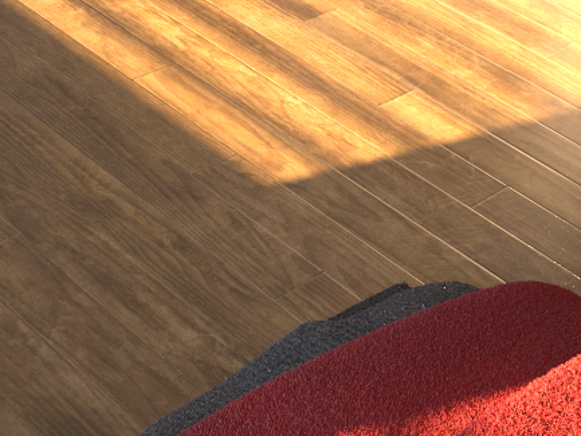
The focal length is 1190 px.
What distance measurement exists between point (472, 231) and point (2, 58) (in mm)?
1002

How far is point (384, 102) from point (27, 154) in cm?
72

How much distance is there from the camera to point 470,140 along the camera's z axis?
2.33 meters

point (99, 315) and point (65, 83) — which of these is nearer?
point (99, 315)

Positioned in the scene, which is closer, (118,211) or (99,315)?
(99,315)

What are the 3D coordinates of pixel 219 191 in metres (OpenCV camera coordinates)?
(-0.13, -0.05, 2.11)

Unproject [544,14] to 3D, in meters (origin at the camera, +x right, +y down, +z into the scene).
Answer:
(0.58, -0.47, 2.78)

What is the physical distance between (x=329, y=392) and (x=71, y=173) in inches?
46.7

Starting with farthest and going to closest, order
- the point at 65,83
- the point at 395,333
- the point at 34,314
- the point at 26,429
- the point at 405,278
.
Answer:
the point at 65,83, the point at 405,278, the point at 34,314, the point at 26,429, the point at 395,333

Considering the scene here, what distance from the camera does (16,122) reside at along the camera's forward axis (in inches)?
87.0

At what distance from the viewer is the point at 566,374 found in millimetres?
936

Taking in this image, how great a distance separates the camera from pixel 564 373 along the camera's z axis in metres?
0.94

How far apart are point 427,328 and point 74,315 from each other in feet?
2.72

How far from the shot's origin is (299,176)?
7.12 feet

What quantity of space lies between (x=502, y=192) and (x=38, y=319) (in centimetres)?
89

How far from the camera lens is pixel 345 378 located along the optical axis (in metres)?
1.03

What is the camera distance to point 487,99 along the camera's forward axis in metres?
2.45

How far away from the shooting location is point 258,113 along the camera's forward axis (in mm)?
2322

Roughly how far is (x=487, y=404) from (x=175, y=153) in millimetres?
1254

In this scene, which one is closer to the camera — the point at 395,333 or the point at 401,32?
the point at 395,333

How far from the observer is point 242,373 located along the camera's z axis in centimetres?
127

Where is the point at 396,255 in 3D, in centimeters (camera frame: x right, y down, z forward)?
(18, 6, 202)

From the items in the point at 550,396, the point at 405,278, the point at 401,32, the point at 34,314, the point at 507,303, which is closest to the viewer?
the point at 550,396
